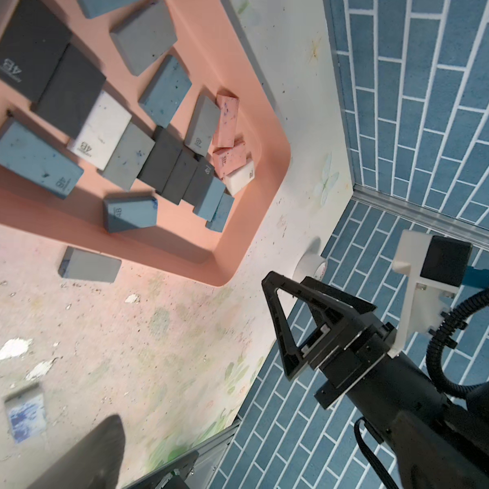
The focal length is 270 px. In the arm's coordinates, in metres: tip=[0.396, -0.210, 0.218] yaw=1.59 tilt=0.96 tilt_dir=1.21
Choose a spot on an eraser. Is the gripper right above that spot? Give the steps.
Eraser: pixel (91, 263)
Going straight down, the gripper lands at: (39, 229)
Error right in the picture ~ 0.021 m
Error up in the picture ~ -0.060 m
Picture right, in the arm's axes = (cos(yaw), sin(yaw)) = (cos(1.59), sin(1.59)) = (-0.019, 1.000)
Picture up, in the arm's axes = (-sin(yaw), cos(yaw)) = (-1.000, -0.019)
Move = error right * picture right + error up * picture up = 0.021 * (-0.019, 1.000) + (-0.060) * (-1.000, -0.019) = (0.060, 0.022) m
New position = tip + move = (0.396, -0.210) + (0.060, 0.022) = (0.456, -0.188) m
Length of the move = sqrt(0.060**2 + 0.022**2) = 0.064 m
Lined up (within 0.02 m)? 0.064 >= 0.02, so no
